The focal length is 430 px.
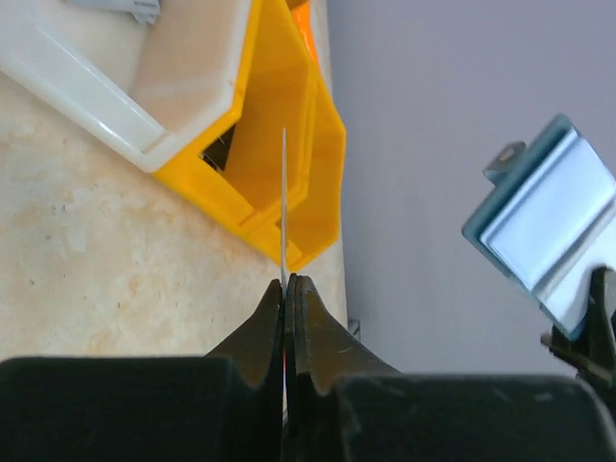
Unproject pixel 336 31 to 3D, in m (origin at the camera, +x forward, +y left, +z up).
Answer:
(0.788, -0.050, 0.363)

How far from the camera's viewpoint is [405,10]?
74.6 cm

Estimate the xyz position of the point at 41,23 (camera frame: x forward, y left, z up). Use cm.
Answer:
(18.2, 11.6, 9.0)

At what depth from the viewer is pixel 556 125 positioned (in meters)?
0.29

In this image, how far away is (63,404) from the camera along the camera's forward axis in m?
0.03

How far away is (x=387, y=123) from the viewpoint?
77.8cm

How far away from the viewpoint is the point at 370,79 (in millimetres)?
779

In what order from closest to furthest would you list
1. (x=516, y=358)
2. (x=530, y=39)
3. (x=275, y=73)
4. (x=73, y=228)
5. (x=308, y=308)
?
(x=308, y=308), (x=73, y=228), (x=275, y=73), (x=530, y=39), (x=516, y=358)

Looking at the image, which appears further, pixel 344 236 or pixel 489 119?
pixel 344 236

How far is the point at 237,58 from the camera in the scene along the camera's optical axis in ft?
0.90

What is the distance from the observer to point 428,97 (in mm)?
750

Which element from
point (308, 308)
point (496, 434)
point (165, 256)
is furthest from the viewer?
point (165, 256)

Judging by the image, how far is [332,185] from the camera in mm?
493

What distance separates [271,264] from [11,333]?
30.7cm

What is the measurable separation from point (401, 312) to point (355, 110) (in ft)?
1.25

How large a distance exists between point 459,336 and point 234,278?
517 mm

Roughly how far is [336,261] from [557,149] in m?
0.47

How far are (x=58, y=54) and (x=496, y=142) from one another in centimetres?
68.1

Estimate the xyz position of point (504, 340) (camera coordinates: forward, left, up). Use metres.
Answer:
(0.757, -0.339, -0.189)

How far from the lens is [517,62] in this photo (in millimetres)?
698

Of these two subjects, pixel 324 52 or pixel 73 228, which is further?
pixel 324 52

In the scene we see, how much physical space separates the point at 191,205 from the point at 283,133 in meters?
0.10

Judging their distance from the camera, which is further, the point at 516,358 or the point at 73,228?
the point at 516,358
